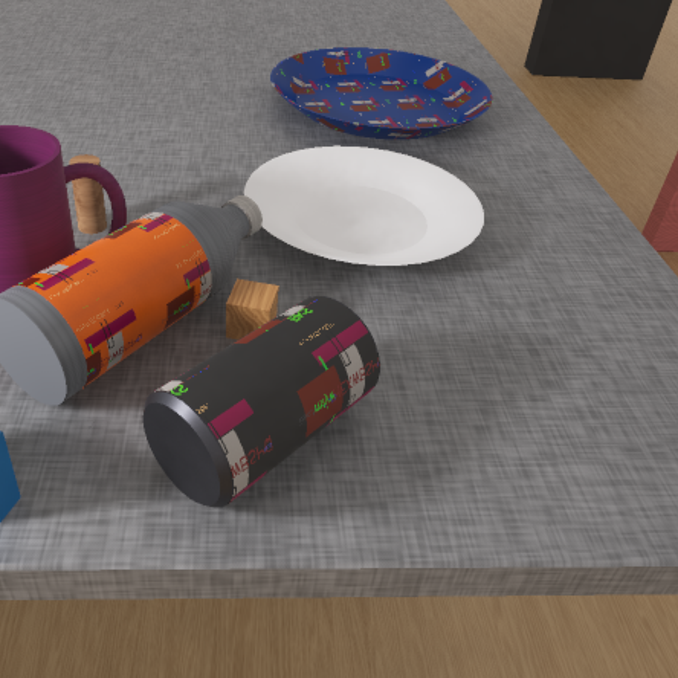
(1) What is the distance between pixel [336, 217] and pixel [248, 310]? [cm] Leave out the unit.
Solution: 17.5
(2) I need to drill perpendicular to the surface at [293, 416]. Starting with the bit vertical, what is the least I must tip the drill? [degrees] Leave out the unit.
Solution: 64
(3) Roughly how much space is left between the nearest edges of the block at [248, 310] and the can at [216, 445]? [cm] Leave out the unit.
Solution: 2.1
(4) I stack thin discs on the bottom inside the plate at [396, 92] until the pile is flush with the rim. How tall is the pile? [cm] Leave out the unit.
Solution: 2.3
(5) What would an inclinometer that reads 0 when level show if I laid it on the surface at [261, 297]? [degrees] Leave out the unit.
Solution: 0
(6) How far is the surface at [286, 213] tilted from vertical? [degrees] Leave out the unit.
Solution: 68
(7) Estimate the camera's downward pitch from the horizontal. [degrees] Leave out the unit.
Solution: 40
